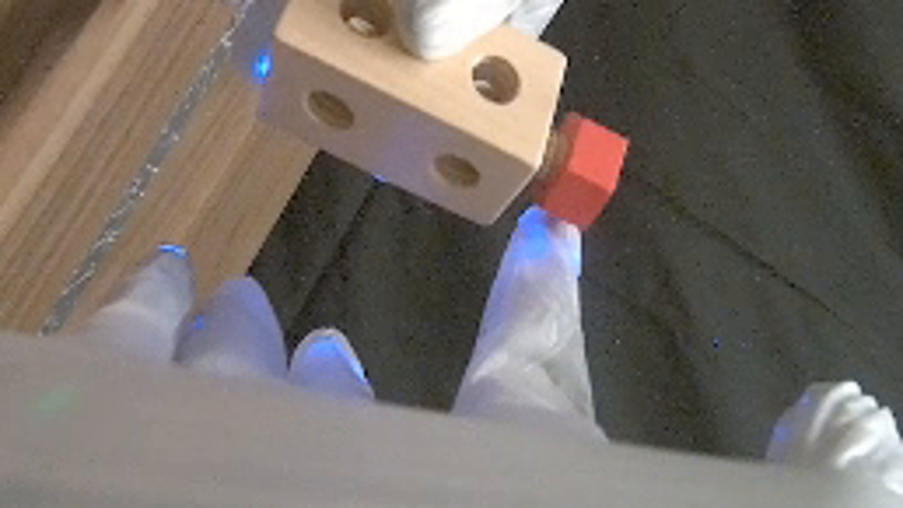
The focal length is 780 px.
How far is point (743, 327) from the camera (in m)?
0.670
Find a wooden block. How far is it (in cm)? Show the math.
Location: (439, 120)
Endpoints: (281, 19), (545, 148)
Size in pixels = √((545 − 281)² + (148 − 19)²) = 294 px
Actual size ≈ 6.1 cm
Distance from the camera = focal length × actual size / size in pixels = 780 × 6.1 / 294 = 16.2 cm
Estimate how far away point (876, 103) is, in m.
0.721
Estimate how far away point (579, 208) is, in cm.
17.5
